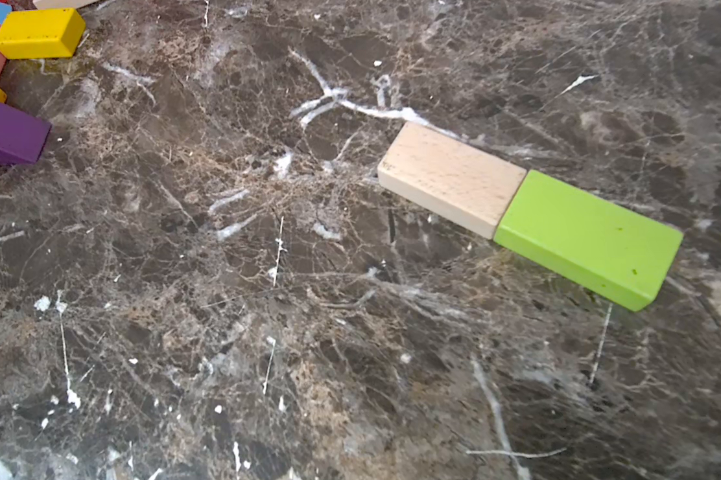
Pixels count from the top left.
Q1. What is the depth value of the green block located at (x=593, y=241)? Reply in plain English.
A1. Looking through the camera, the green block located at (x=593, y=241) is about 171 mm away.

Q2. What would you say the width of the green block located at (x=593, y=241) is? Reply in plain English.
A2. To fit around the green block located at (x=593, y=241), the fingers should spread 33 mm.

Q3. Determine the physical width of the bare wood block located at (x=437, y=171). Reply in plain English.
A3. The true width of the bare wood block located at (x=437, y=171) is 32 mm.

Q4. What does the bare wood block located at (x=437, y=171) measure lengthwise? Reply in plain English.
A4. The object referred to as the bare wood block located at (x=437, y=171) is roughly 58 mm long.

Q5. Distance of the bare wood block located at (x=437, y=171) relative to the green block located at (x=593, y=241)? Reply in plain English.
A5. In the real scene, the green block located at (x=593, y=241) and the bare wood block located at (x=437, y=171) are separated by 67 mm, point to point.

